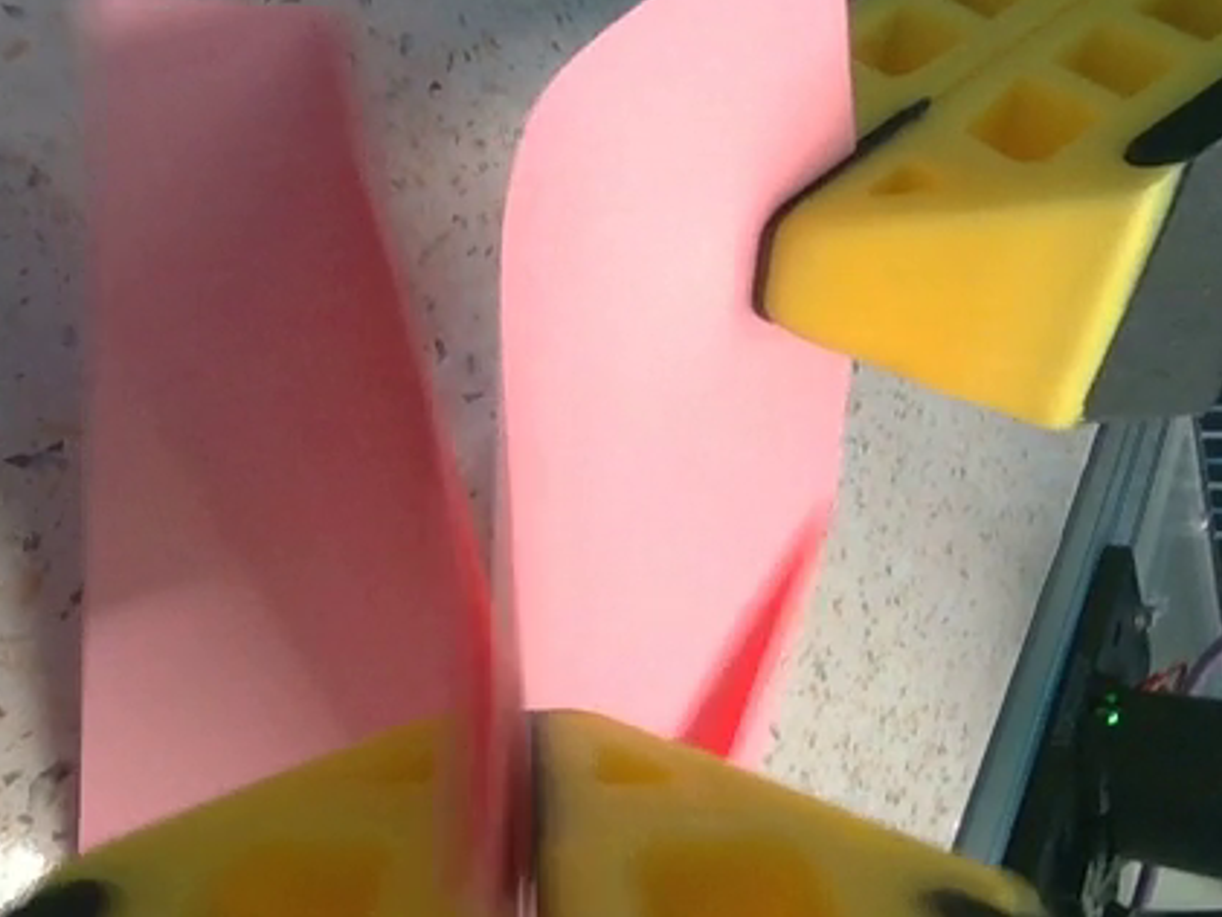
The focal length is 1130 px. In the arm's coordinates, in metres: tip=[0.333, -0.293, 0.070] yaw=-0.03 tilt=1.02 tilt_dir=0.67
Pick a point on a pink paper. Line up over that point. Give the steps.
Pink paper: pixel (671, 428)
Where the gripper would land: (124, 683)
Gap right in the picture ≈ 0.037 m
Gap up in the picture ≈ 0.030 m
Picture right, in the arm's axes = (cos(yaw), sin(yaw)) = (cos(-0.03), sin(-0.03)) = (1.000, -0.030)
Picture up, in the arm's axes = (-sin(yaw), cos(yaw)) = (0.030, 1.000)
Move = gap right × picture right + gap up × picture up = 0.037 × (1.000, -0.030) + 0.030 × (0.030, 1.000) = (0.038, 0.029) m
Target = tip + move = (0.333, -0.293) + (0.038, 0.029) = (0.371, -0.264) m
Distance to move = √(0.038² + 0.029²) = 0.048 m
Lined up before moving (within 0.02 m)? 0.048 ≥ 0.02, so no
